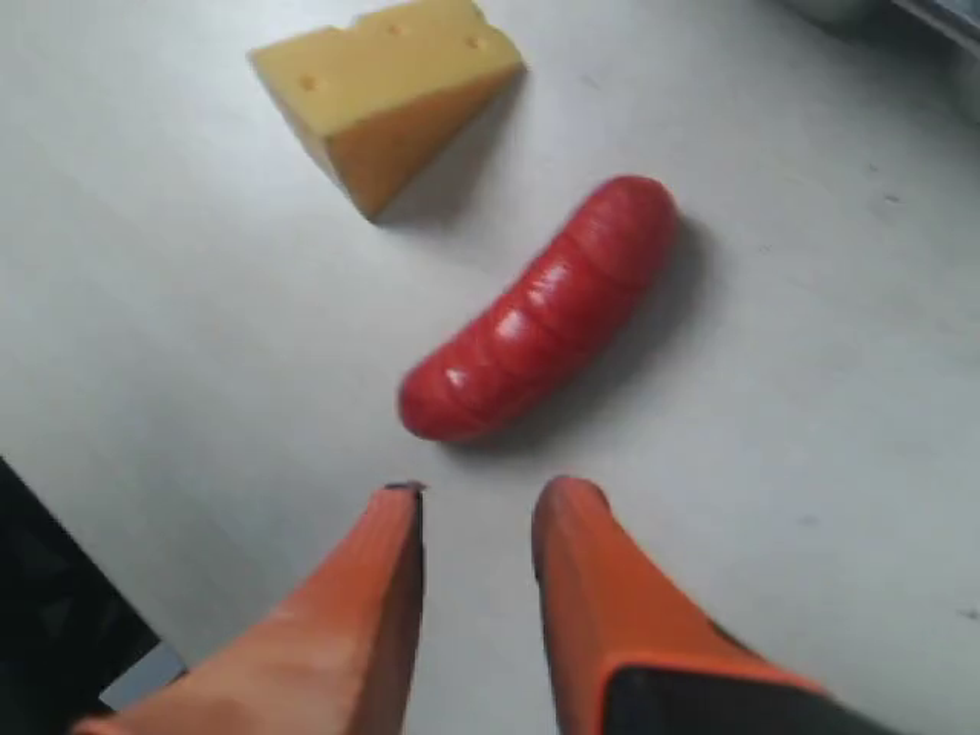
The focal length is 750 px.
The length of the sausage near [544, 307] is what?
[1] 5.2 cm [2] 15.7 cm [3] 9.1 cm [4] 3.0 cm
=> 3
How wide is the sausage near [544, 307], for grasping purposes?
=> 2.8 cm
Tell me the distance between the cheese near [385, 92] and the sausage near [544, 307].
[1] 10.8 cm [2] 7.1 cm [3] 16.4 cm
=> 2
